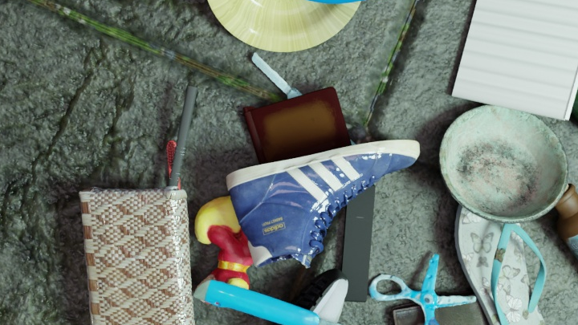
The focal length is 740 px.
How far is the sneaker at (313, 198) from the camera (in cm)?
85.4
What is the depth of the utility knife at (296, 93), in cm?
89.6
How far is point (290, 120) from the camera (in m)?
0.88
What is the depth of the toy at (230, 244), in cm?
89.1
